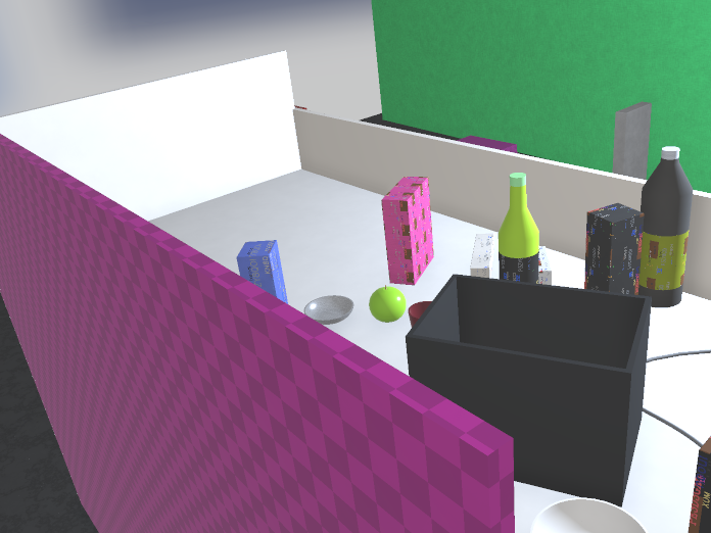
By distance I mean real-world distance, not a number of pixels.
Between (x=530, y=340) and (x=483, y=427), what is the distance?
77.3cm

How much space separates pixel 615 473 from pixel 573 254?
78.4 centimetres

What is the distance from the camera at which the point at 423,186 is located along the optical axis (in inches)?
63.39

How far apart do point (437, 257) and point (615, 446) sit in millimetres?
852

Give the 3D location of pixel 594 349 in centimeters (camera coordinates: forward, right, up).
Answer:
(109.1, 36.7, -12.8)

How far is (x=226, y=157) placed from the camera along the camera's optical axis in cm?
229.6

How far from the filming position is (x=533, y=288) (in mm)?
1092

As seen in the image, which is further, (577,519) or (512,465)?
(577,519)

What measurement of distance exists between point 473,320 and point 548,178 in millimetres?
596

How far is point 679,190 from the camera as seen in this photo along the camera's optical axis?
1.301 m

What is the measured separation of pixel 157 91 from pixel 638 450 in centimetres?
165.4

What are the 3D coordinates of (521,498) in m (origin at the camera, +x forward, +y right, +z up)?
(0.993, 0.234, -0.327)

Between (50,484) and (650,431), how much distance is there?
210.5cm

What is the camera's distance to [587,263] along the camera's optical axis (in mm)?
1373

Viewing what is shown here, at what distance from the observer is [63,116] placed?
195.3cm

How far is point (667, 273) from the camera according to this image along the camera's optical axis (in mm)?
1368

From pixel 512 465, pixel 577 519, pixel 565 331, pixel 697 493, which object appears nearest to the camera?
pixel 512 465

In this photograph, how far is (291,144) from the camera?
2436mm

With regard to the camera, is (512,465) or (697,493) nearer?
(512,465)

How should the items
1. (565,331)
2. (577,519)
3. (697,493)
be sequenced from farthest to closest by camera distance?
(565,331)
(577,519)
(697,493)

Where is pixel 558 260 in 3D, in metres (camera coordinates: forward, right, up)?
(1.635, 0.467, 0.013)

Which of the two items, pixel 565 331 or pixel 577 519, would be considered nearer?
pixel 577 519

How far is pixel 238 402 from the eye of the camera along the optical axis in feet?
2.179
